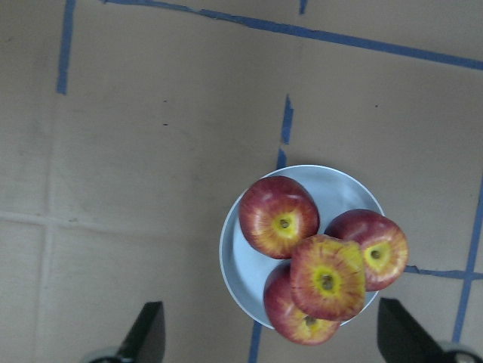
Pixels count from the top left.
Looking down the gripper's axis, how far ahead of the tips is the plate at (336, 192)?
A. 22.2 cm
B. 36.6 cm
A. 22.2 cm
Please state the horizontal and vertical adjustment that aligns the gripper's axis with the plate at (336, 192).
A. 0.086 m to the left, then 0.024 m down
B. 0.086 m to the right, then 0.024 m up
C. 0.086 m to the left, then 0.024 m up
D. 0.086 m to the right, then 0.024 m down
B. 0.086 m to the right, then 0.024 m up
